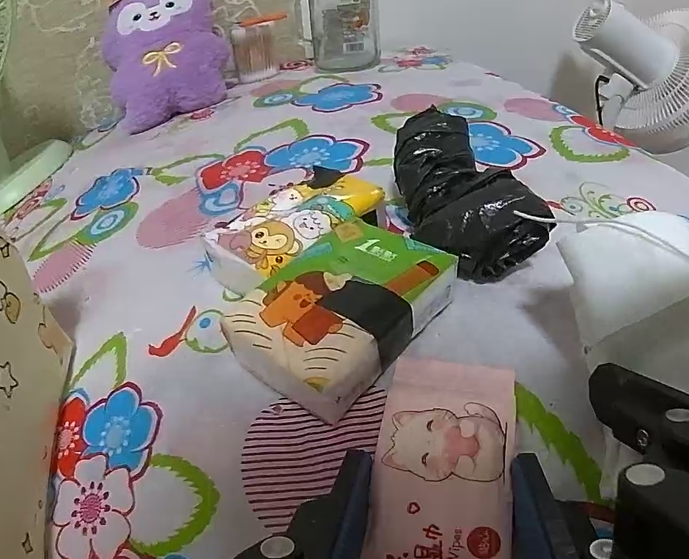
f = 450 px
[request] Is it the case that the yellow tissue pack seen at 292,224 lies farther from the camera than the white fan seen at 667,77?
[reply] no
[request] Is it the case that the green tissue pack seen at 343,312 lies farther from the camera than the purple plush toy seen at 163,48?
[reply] no
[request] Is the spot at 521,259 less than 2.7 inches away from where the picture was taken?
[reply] no
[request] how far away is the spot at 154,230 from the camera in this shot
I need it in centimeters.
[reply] Estimated at 25.8 centimeters.
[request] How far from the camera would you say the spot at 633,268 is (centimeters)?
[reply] Somewhere near 10.9 centimeters.
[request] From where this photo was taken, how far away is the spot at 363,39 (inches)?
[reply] I'd estimate 18.2 inches.
